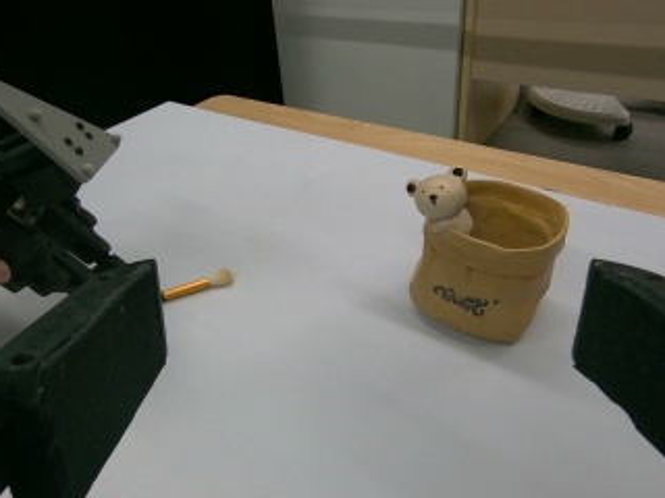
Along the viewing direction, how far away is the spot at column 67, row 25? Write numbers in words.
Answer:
forty-nine inches
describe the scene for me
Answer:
A tan pot with a small bear figure on its rim sits on a white-covered table, and a small brush lies to its left. Black gripper fingers show at the left and right edges, with more robot hardware at the far left. Behind the table there's a dark area, a pale panel and part of a wheeled base.
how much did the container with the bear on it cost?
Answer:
Can't tell from the photo.
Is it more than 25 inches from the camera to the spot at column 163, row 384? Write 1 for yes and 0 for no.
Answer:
0
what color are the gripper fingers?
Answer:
The gripper fingers are black.
